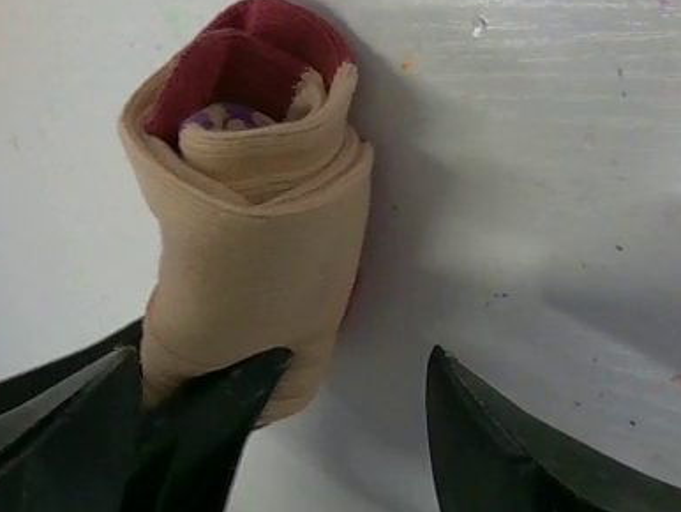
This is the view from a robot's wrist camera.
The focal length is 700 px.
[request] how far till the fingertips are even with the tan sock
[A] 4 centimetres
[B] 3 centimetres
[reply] B
